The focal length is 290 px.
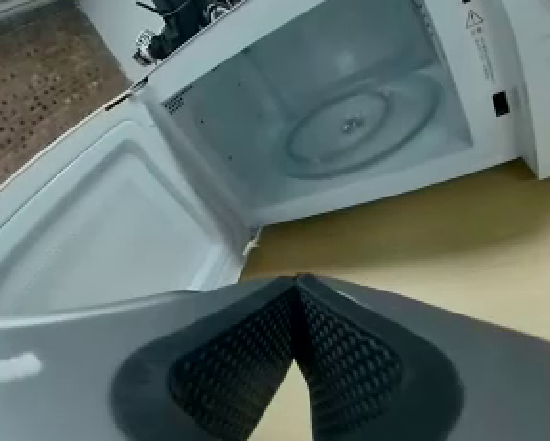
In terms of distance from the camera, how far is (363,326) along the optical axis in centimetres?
7.9

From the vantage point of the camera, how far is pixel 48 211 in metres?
0.22

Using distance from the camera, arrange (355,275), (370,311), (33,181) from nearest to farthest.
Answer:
1. (370,311)
2. (33,181)
3. (355,275)

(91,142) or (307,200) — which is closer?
(91,142)

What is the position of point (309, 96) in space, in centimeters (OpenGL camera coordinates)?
(6.2, 22.3, -48.9)

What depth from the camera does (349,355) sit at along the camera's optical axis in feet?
0.28

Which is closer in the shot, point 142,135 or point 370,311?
point 370,311

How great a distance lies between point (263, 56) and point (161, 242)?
35.7 centimetres

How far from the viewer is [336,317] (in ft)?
0.29

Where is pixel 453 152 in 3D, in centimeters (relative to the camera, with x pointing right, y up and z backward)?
(16.9, 5.7, -24.0)

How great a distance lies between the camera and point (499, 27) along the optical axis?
14.2 cm

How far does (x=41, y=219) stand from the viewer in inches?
8.31

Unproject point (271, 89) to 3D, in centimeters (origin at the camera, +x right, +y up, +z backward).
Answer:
(-1.0, 23.6, -48.7)

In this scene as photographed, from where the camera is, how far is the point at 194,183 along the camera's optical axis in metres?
0.33

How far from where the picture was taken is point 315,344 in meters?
0.10

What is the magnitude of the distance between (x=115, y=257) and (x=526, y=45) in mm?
368

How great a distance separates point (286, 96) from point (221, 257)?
326mm

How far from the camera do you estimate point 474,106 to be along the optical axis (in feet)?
0.65

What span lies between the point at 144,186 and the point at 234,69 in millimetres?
254

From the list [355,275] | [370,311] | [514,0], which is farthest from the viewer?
[355,275]

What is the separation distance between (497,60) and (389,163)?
14.8cm

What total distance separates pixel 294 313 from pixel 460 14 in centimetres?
22.1
